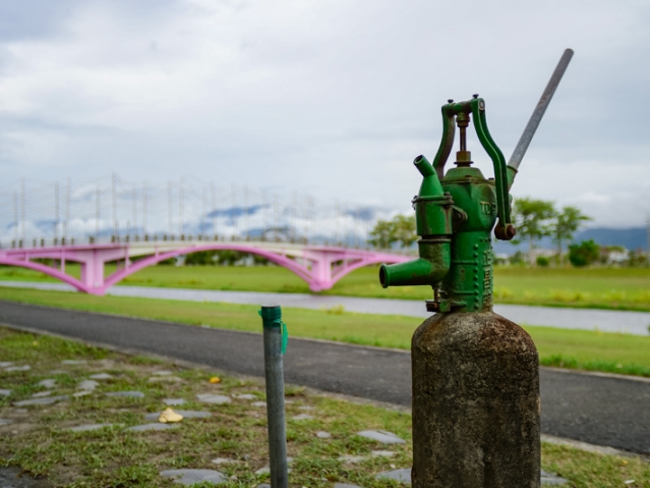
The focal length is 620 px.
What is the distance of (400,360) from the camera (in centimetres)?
773

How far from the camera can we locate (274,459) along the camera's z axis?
2719 millimetres

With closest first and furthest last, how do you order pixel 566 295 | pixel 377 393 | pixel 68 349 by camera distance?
pixel 377 393
pixel 68 349
pixel 566 295

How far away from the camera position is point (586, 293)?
3068 cm

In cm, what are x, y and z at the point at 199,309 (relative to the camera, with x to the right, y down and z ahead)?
(-342, 178, 1682)

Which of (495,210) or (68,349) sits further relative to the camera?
(68,349)

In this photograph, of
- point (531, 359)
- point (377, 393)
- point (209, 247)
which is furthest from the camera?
point (209, 247)

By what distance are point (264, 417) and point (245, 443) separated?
75 centimetres

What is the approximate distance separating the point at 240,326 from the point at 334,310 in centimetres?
847

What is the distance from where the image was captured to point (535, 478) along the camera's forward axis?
7.70 ft

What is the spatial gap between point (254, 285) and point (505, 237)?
1682 inches

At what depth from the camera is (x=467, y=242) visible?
2.42 meters

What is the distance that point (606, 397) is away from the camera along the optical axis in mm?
5793

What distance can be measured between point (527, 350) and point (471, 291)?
0.97ft

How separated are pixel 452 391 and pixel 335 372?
4.65 m

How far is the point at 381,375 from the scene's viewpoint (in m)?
6.71

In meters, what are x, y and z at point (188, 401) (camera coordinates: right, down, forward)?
(-1.13, 1.31, 5.12)

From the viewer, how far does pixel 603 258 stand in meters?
67.3

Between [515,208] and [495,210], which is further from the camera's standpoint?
[515,208]

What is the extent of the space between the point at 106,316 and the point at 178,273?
5235cm

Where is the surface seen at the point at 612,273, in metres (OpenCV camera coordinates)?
(20.53, 2.11, 44.56)

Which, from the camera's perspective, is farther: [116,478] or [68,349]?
[68,349]

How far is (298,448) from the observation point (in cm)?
390
